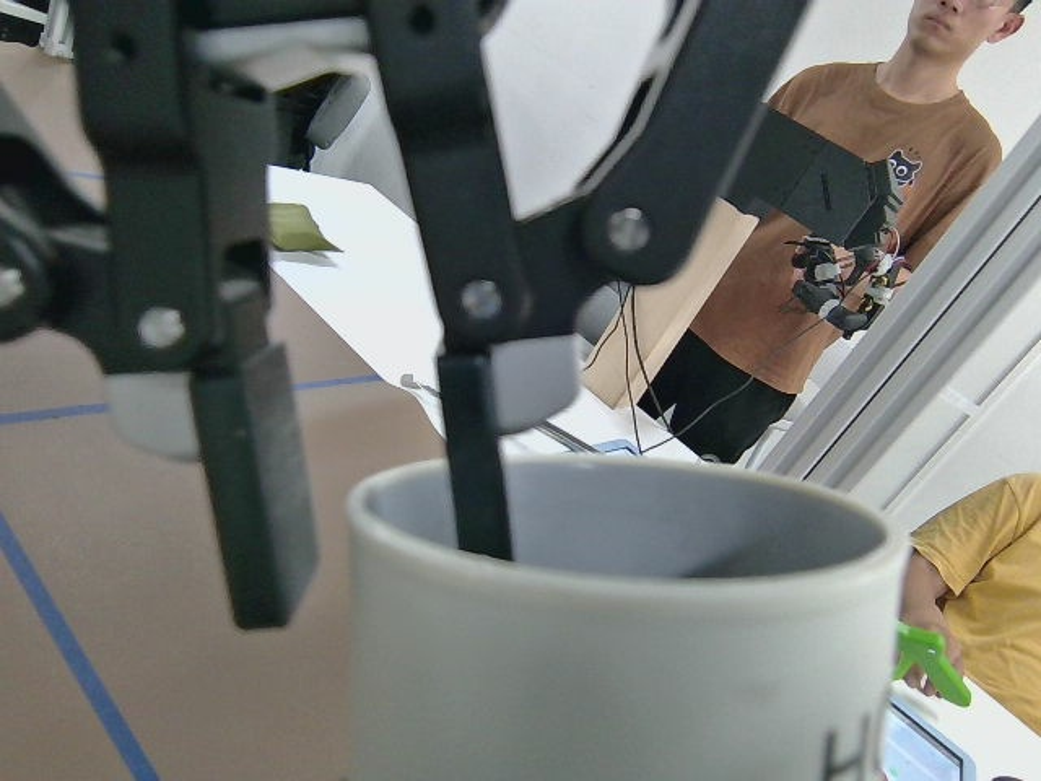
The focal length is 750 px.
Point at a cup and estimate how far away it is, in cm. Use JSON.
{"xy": [688, 619], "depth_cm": 9.1}
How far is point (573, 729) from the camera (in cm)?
9.4
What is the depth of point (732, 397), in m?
1.620
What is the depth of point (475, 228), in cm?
10.2
